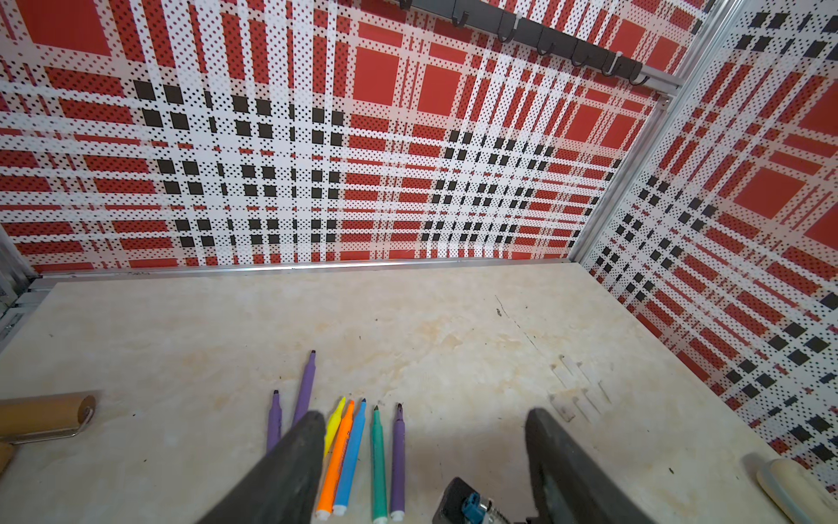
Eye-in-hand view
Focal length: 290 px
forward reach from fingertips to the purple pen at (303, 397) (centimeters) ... 21
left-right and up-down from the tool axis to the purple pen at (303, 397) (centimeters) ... left by 16, down by 24
